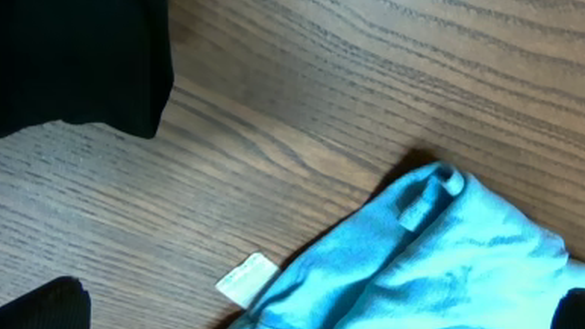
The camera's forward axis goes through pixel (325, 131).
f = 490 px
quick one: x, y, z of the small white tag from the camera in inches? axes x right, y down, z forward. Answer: (-1.3, 2.6, 8.8)
